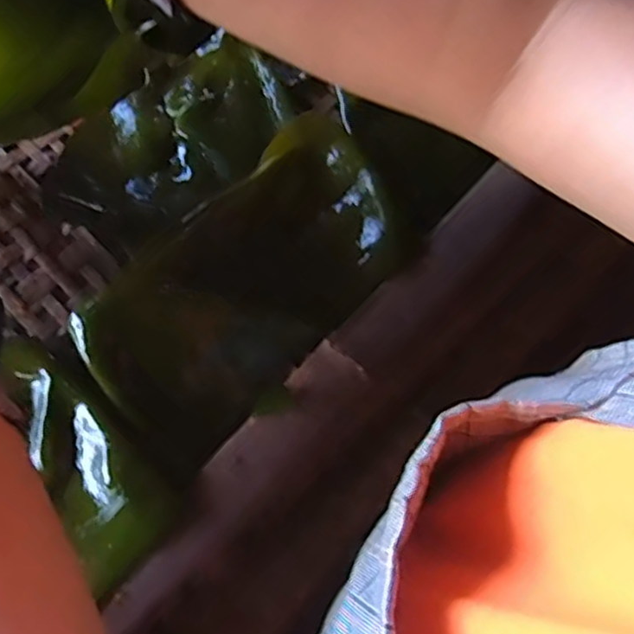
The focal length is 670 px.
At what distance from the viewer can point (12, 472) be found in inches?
11.97

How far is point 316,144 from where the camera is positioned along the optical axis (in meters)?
0.496

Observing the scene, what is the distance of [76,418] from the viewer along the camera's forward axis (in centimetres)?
41.5

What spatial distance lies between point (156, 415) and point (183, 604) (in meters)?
0.137

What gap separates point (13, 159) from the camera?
499mm

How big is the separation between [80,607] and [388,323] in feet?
0.878

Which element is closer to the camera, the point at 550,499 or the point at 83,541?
the point at 550,499

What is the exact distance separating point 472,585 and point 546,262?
0.294 m

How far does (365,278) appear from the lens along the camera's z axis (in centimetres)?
48.0

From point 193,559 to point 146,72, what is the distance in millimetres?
376

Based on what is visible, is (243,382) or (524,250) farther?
(524,250)

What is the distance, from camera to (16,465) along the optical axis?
30.8 cm

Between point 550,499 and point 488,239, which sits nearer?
point 550,499

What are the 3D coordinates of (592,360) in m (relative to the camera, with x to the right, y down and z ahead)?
(0.124, 0.019, 0.319)

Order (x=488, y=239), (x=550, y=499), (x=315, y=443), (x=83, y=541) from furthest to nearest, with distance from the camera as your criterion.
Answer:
1. (x=488, y=239)
2. (x=315, y=443)
3. (x=83, y=541)
4. (x=550, y=499)

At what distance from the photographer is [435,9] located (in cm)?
28.0

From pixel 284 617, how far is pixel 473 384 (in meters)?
0.210

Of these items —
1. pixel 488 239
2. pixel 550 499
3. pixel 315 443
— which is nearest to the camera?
pixel 550 499

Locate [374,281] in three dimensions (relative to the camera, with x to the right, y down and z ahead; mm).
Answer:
(40, -25, 477)

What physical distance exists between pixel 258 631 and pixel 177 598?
61 mm

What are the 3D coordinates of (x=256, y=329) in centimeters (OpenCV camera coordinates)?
(-4.2, 0.8, 44.5)

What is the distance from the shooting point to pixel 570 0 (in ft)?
0.906

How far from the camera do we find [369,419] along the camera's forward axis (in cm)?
46.4
